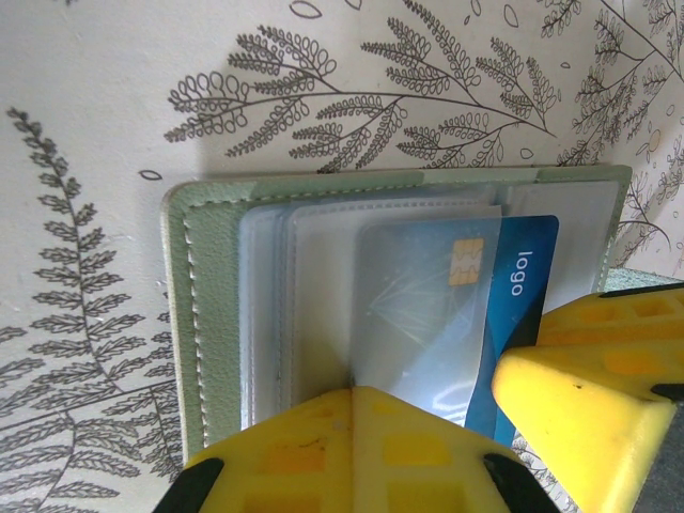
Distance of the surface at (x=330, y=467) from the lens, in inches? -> 2.4 inches.
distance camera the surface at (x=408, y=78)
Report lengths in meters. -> 0.090 meters.
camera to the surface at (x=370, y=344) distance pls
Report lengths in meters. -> 0.092 meters.
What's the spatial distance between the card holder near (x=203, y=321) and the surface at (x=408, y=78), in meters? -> 0.065 meters.
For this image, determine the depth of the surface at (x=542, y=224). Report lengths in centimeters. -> 10.2 centimeters.
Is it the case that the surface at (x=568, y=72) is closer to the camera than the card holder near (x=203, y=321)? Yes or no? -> No.
